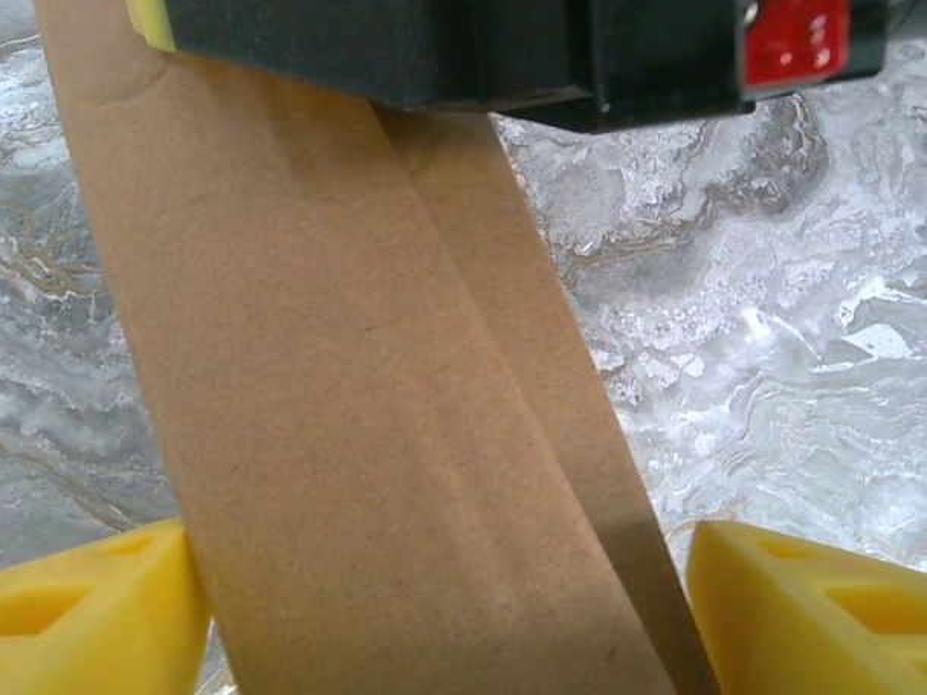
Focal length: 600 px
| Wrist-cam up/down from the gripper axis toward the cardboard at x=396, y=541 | up |
